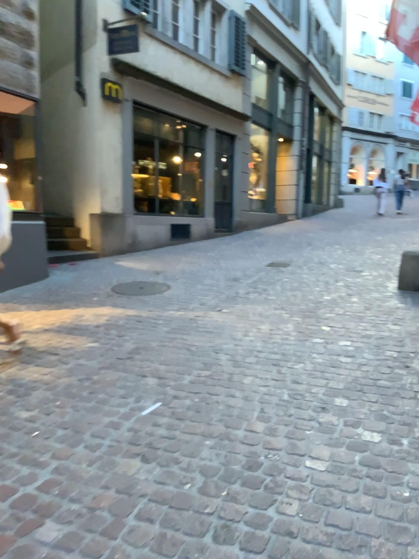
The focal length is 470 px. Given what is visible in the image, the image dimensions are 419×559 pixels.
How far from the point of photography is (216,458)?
6.74 ft

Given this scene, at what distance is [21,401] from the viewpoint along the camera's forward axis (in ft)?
8.80

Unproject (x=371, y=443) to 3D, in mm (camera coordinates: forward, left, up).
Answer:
(2113, -733, -766)

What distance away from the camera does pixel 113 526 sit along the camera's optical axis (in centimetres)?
166

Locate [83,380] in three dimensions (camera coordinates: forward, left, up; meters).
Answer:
(2.96, 0.80, -0.67)

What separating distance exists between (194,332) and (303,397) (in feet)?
4.70

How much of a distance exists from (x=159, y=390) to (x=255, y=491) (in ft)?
3.51

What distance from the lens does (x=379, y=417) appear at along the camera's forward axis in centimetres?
233

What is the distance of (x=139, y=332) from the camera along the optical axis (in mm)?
3920

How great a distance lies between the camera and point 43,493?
73.1 inches

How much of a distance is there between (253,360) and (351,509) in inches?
59.8

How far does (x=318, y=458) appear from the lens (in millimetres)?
2020

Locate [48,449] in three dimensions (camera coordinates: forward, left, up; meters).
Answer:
(2.17, 0.74, -0.82)

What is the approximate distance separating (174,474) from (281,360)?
139 cm

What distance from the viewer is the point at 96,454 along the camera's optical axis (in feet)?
6.95

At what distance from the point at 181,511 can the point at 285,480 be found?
1.45 ft

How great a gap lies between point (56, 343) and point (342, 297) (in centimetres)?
276

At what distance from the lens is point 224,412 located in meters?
2.47
